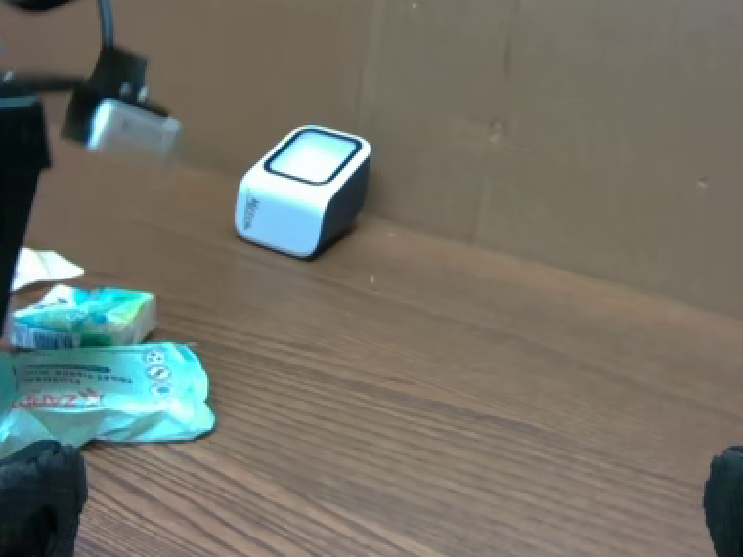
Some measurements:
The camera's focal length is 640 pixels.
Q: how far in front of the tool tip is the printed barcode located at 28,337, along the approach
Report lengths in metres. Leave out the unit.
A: 0.253
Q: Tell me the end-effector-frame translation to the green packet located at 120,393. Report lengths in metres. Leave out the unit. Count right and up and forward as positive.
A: [-0.157, -0.145, 0.205]
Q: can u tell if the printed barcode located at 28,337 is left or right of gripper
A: left
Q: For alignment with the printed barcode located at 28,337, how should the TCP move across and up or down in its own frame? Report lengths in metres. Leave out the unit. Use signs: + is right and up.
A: [-0.233, -0.141]
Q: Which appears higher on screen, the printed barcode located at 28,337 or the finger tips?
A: The printed barcode located at 28,337.
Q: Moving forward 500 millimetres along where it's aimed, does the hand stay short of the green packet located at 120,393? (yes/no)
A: No.
